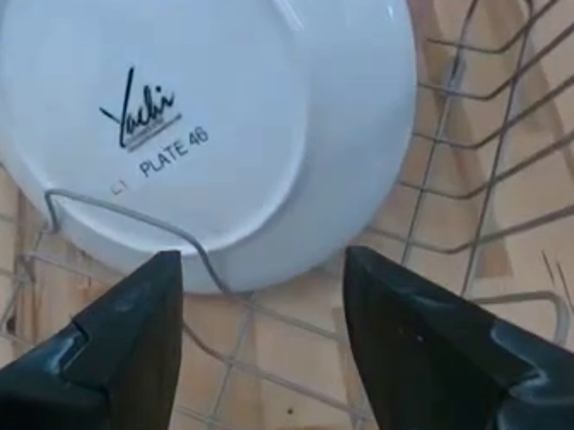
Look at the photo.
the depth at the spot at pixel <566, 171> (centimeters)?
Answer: 29.4cm
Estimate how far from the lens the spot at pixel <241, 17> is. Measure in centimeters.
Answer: 18.7cm
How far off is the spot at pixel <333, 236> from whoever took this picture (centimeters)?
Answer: 23.7cm
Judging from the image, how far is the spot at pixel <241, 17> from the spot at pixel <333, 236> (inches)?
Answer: 3.8in
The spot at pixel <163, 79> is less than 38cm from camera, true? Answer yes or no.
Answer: yes
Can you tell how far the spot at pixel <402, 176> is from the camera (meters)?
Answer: 0.297m
